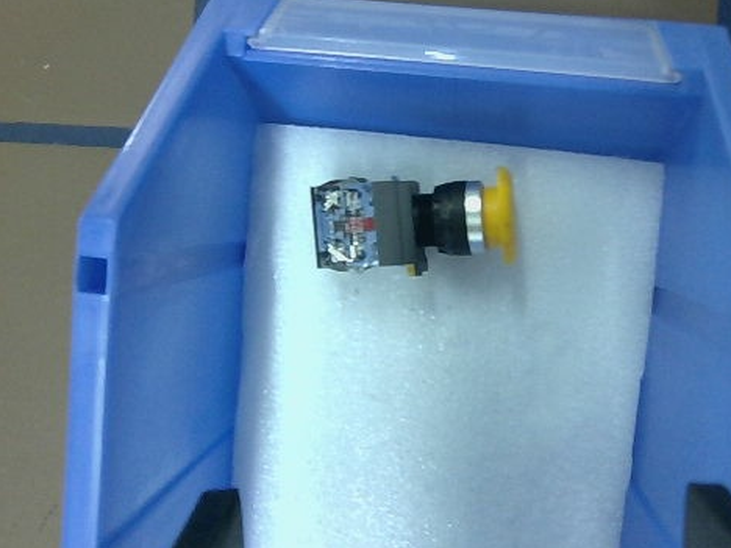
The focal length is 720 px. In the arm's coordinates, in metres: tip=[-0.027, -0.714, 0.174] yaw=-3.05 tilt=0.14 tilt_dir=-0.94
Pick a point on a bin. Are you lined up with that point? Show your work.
Bin: pixel (631, 89)
Spot straight below the gripper: (459, 383)
Error right in the image ≈ 0.065 m
Error up in the image ≈ 0.114 m
Image right, in the arm's axes = (cos(yaw), sin(yaw)) = (cos(-3.05), sin(-3.05)) = (-0.996, -0.091)
Image up, in the arm's axes = (-sin(yaw), cos(yaw)) = (0.091, -0.996)
Move = error right × image right + error up × image up = 0.065 × (-0.996, -0.091) + 0.114 × (0.091, -0.996) = (-0.054, -0.119) m
New position = tip + move = (-0.027, -0.714) + (-0.054, -0.119) = (-0.081, -0.833) m
Length of the move = √((-0.054)² + (-0.119)²) = 0.131 m
Lined up (within 0.02 m)? 0.131 ≥ 0.02, so no
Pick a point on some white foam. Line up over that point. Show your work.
White foam: pixel (436, 420)
Spot straight below the gripper: (459, 383)
Error right in the image ≈ -0.010 m
Error up in the image ≈ -0.015 m
Image right, in the arm's axes = (cos(yaw), sin(yaw)) = (cos(-3.05), sin(-3.05)) = (-0.996, -0.091)
Image up, in the arm's axes = (-sin(yaw), cos(yaw)) = (0.091, -0.996)
Move = error right × image right + error up × image up = -0.010 × (-0.996, -0.091) + (-0.015) × (0.091, -0.996) = (0.009, 0.016) m
New position = tip + move = (-0.027, -0.714) + (0.009, 0.016) = (-0.018, -0.698) m
Length of the move = √(0.009² + 0.016²) = 0.018 m
Lined up before moving (within 0.02 m)? 0.018 < 0.02, so yes
